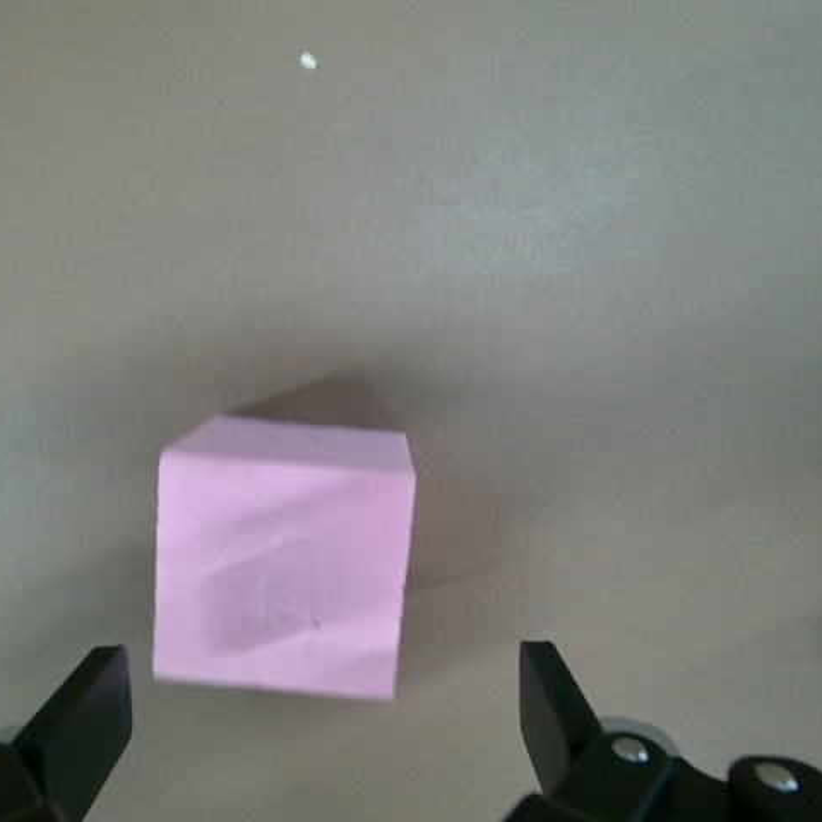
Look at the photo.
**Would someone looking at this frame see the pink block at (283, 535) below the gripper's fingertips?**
No

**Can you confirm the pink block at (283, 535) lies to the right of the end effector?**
No

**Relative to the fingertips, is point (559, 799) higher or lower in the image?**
Lower

